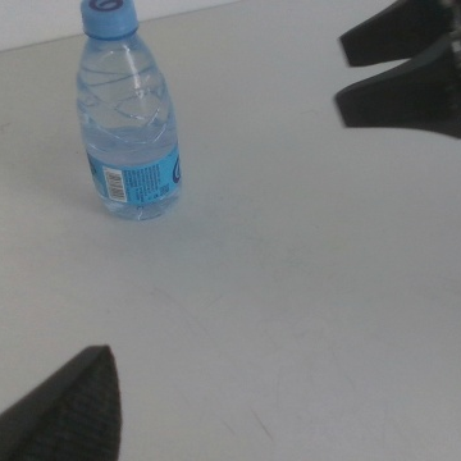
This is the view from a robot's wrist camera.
**Question:** Is the gripper more to the left than the bottle located at (123, 97) is? Answer yes or no.
**Answer:** No

**Question:** How far past the fingertips, in the pointing direction, is the bottle located at (123, 97)?
**Answer:** Roughly 11 inches.

